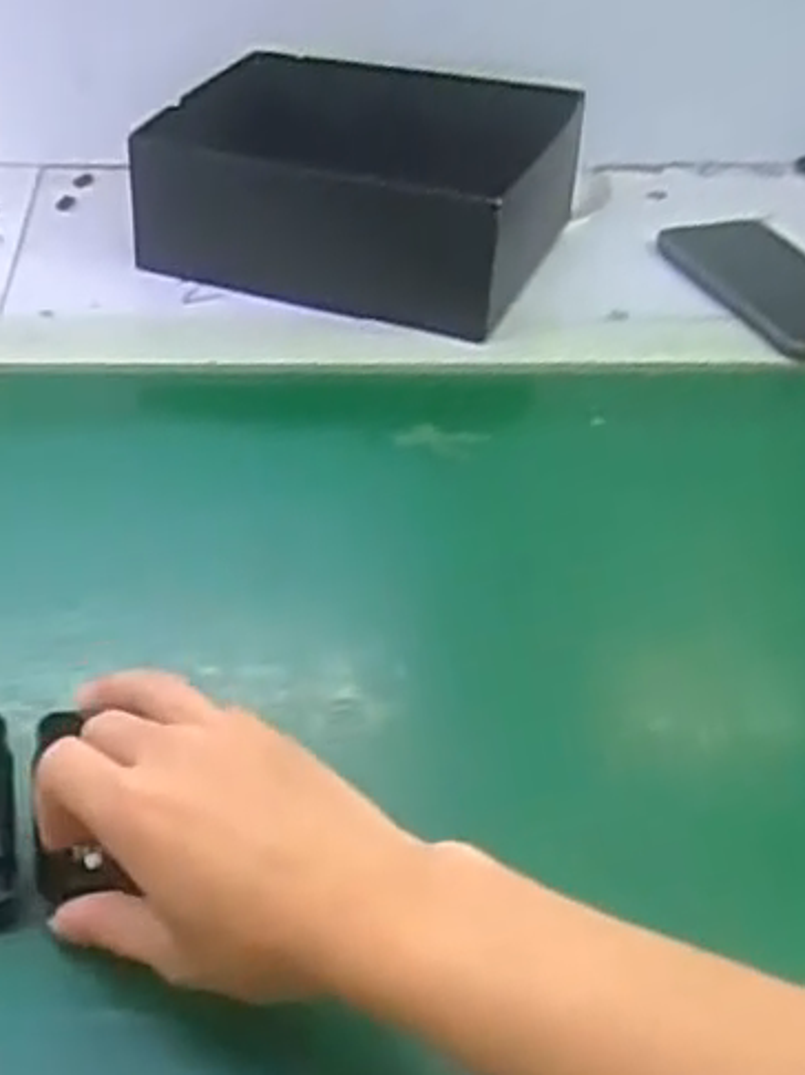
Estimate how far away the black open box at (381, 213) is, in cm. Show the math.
Endpoints: (127, 152), (572, 207)
Physical size ~ 27.7 cm
Apparent size = sqrt((572 - 127)**2 + (207 - 152)**2) = 448 px
Focal length ~ 1330 px
Depth = focal length * physical size / apparent size = 1330 * 27.7 / 448 = 82.2 cm
